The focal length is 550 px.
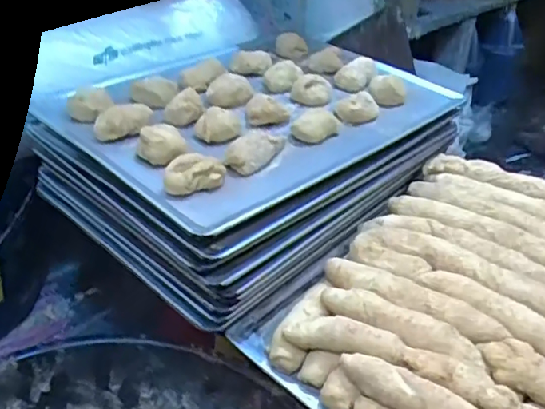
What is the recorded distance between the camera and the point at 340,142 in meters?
0.63

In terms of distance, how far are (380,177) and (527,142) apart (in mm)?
1028

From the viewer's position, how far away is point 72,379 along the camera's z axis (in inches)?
28.17

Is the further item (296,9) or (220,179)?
(296,9)

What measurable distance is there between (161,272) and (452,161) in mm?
403

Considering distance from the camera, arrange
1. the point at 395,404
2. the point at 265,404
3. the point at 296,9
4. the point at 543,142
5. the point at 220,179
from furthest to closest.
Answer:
the point at 543,142
the point at 296,9
the point at 265,404
the point at 220,179
the point at 395,404

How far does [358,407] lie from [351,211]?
0.755 feet

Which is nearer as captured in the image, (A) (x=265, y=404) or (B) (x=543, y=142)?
(A) (x=265, y=404)

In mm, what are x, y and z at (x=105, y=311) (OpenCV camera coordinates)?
(-303, 194, 1006)

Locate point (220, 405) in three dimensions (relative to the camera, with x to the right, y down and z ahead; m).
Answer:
(-0.067, 0.261, 0.719)

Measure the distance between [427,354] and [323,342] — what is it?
9.1cm

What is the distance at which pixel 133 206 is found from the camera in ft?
1.73

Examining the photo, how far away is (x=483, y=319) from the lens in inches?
20.24

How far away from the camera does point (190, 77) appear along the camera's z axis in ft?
2.28

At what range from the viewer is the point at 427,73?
1476 millimetres

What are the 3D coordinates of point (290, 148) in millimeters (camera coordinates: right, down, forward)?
(20, -62, 616)

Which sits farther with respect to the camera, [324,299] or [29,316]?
[29,316]

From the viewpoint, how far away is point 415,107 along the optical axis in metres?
0.72

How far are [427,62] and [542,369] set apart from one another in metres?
1.08

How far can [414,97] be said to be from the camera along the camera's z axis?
2.443 ft

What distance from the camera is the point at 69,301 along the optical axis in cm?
97.7

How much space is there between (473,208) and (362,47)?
0.55 meters

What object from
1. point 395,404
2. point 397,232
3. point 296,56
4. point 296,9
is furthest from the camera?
point 296,9
